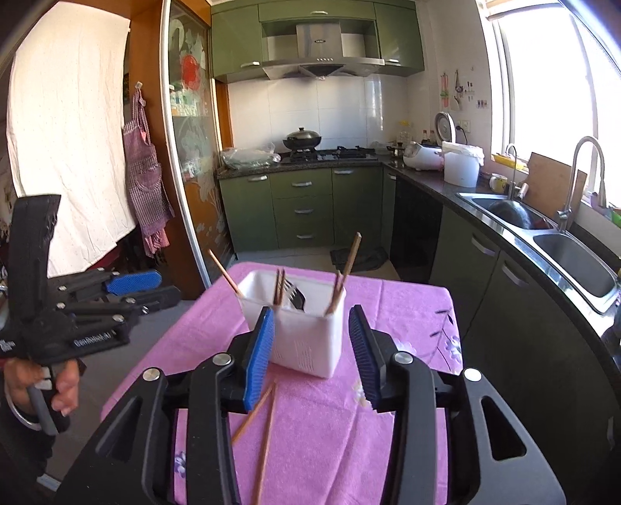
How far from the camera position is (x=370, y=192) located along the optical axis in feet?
5.887

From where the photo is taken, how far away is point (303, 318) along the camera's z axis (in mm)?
279

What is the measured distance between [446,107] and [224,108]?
188.8cm

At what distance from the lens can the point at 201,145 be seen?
56.85 inches

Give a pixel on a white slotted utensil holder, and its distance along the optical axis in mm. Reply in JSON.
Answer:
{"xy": [310, 342], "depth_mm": 303}

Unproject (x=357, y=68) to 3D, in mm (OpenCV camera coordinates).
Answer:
(405, -1554, 1507)

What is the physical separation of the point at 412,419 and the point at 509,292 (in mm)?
749

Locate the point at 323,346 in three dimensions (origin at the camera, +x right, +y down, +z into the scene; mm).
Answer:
(19, 119, 300)

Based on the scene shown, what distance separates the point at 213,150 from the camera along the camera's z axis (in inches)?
65.57

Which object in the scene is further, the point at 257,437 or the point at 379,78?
the point at 379,78

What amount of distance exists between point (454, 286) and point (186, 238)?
145.6 centimetres

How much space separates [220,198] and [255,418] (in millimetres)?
1800

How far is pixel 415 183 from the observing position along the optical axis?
3.741 ft

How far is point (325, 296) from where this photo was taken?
0.322 meters

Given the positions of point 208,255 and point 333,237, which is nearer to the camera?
point 208,255

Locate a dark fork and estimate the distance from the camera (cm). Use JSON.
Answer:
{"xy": [295, 297], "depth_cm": 33.9}

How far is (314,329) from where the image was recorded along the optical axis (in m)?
0.284

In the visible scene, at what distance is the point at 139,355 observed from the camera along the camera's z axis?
116.5 centimetres

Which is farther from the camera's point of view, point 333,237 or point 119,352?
point 333,237
